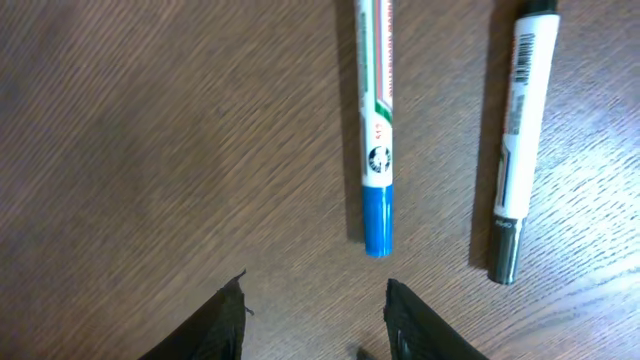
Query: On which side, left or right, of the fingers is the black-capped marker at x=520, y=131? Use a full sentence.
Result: The black-capped marker at x=520, y=131 is positioned to the gripper's right.
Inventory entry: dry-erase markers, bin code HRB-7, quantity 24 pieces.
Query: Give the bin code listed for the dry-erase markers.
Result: The bin code is HRB-7.
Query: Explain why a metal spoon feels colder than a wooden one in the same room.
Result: Metal conducts heat away from your hand faster than wood does.
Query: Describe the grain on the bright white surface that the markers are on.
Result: The surface isn't white; it is brown with a streaky wood-like grain.
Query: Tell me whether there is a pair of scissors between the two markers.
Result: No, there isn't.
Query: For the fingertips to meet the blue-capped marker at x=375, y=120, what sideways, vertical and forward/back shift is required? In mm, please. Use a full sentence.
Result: Expressed in the hand's own frame, the displacement to the blue-capped marker at x=375, y=120 is 27 mm to the right, 33 mm up and 77 mm forward.
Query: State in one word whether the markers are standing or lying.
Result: Lying
